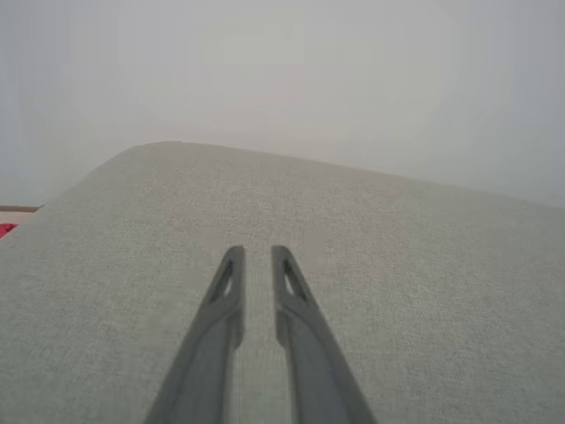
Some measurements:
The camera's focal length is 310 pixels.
When pixel (246, 73) and pixel (473, 213) are compared by camera distance, the farther is pixel (246, 73).
Pixel (465, 133) is at a depth of 68 cm.
Comparing pixel (222, 91) and pixel (484, 266), the more distant object is pixel (222, 91).
